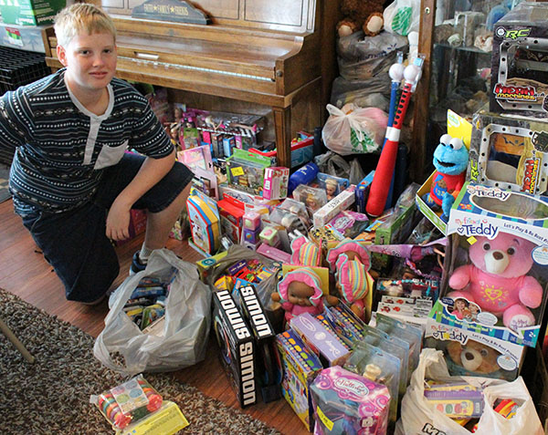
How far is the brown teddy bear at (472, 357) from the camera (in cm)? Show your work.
Edge pixels: (446, 353), (499, 354)
Real size ~ 15.9 cm
Size in the image = sqrt((499 - 446)**2 + (354 - 353)**2) = 53 px
Focal length ~ 560 px
Depth = focal length * real size / size in the image = 560 * 15.9 / 53 = 168.0 cm
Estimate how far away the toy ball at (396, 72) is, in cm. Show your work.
Edge pixels: (397, 62), (397, 82)
Real size ~ 7.5 cm
Size in the image = 82 - 62 = 20 px
Depth = focal length * real size / size in the image = 560 * 7.5 / 20 = 210.0 cm
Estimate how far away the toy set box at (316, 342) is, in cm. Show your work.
Edge pixels: (298, 315), (342, 365)
Real size ~ 19.3 cm
Size in the image = sqrt((342 - 298)**2 + (365 - 315)**2) = 67 px
Depth = focal length * real size / size in the image = 560 * 19.3 / 67 = 161.3 cm
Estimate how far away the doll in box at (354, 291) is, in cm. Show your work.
Edge pixels: (343, 253), (364, 321)
Real size ~ 23.1 cm
Size in the image = sqrt((364 - 343)**2 + (321 - 253)**2) = 71 px
Depth = focal length * real size / size in the image = 560 * 23.1 / 71 = 182.2 cm
